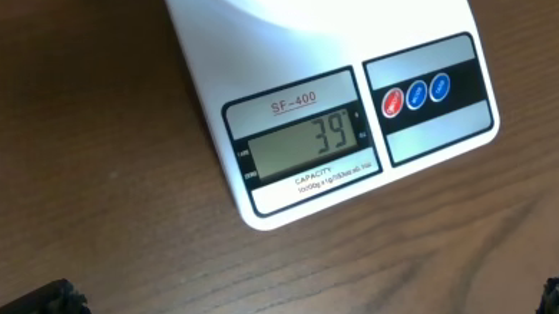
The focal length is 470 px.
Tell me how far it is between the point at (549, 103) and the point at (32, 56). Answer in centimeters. Approximately 28.4 cm.
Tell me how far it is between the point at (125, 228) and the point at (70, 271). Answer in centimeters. Approximately 2.9 cm.
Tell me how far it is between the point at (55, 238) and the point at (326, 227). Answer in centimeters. Approximately 12.5 cm.
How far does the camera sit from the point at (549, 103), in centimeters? Approximately 27.5 cm.
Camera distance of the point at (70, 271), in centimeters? Approximately 21.2 cm.
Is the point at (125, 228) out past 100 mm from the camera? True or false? True.
